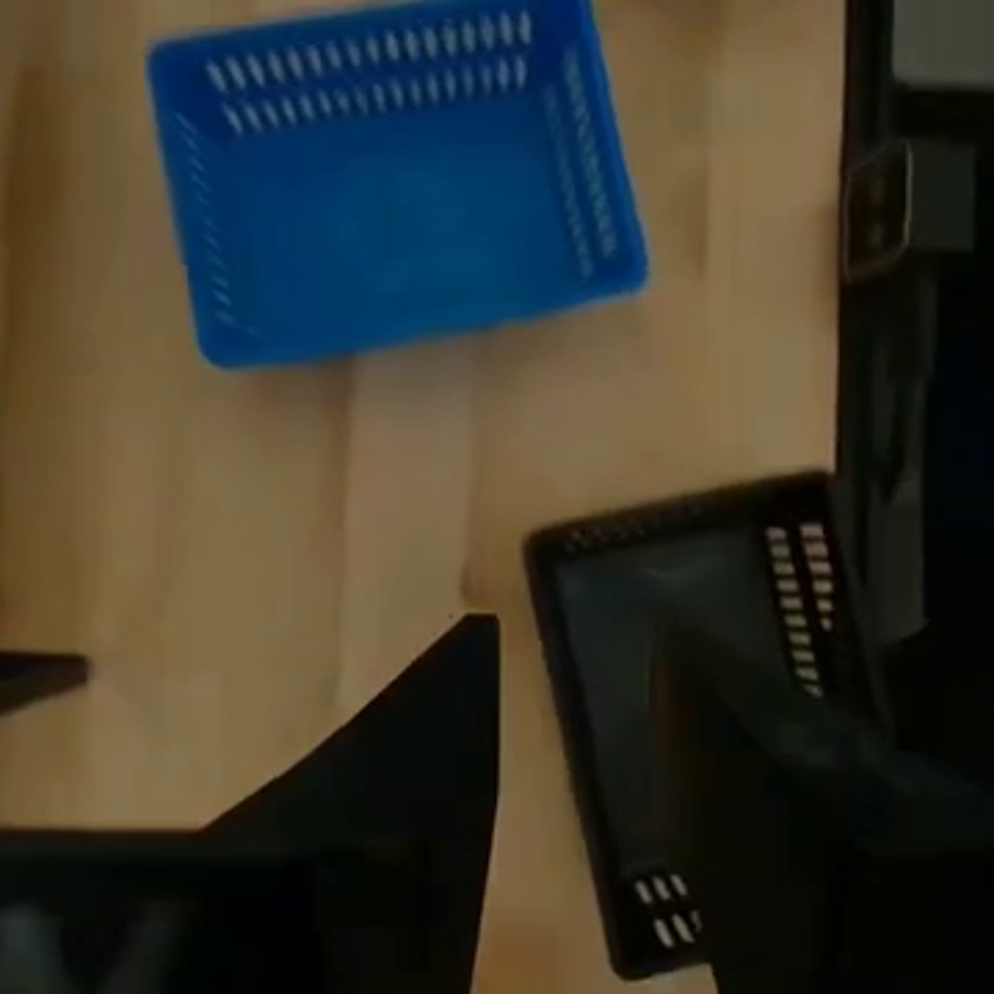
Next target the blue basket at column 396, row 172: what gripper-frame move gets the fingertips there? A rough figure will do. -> Approximately 5 cm to the left, 6 cm up and 29 cm forward.
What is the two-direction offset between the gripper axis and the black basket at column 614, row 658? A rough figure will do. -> The in-plane displacement from the gripper axis to the black basket at column 614, row 658 amounts to 3 cm to the right and 12 cm down.
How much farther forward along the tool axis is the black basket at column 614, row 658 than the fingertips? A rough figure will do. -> About 22 cm along the axis.
